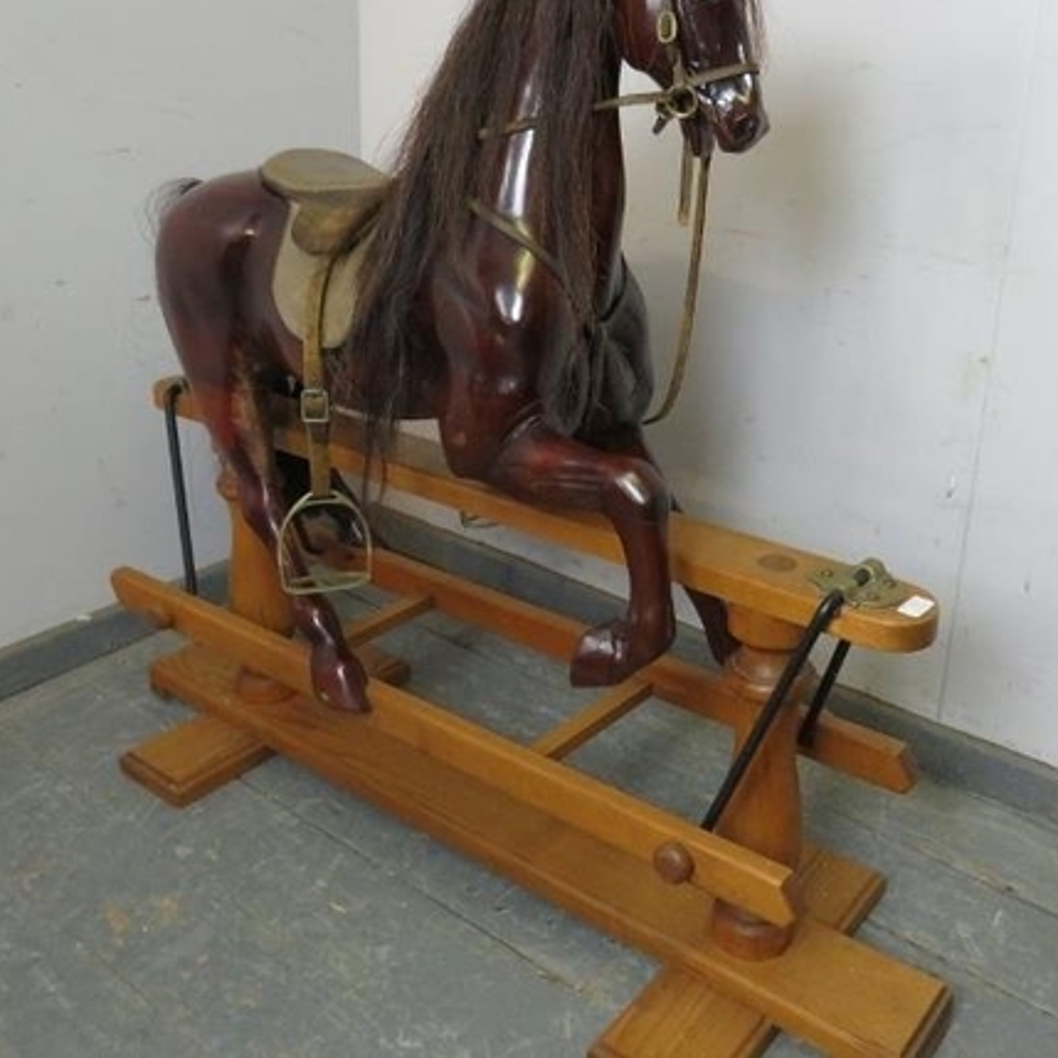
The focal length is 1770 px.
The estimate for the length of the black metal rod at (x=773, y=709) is 0.3m.
